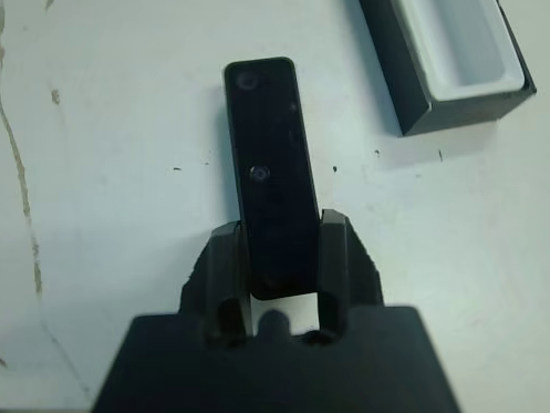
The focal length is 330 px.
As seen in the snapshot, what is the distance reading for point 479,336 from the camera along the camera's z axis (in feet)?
0.409

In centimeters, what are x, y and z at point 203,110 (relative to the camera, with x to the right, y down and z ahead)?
(-3.0, -4.0, 14.1)

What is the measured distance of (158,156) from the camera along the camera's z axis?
0.439 feet

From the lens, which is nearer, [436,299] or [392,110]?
[436,299]

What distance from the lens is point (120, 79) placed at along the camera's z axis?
142 mm

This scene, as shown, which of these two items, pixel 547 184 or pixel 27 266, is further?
pixel 547 184

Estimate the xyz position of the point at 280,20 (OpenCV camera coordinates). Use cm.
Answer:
(0.3, -8.3, 15.6)

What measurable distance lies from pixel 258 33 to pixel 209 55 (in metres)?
0.024

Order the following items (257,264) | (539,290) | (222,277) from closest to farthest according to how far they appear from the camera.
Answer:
(222,277), (257,264), (539,290)

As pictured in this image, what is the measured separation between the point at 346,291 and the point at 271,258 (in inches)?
1.59

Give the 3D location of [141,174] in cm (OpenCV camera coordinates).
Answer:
(-5.2, -1.2, 13.1)

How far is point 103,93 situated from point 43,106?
0.92 inches

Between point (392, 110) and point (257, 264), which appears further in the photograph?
point (392, 110)

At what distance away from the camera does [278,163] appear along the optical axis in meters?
0.118

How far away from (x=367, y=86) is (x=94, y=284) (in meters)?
0.137

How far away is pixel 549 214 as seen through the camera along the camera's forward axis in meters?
0.141

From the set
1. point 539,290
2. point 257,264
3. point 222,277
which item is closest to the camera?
point 222,277

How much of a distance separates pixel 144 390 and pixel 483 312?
13.1 cm

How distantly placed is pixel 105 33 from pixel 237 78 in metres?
0.067

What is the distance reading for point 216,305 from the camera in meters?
0.075

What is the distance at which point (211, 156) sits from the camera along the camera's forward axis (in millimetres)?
136

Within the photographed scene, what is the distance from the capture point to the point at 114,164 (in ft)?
0.432

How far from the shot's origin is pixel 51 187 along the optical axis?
0.127 metres
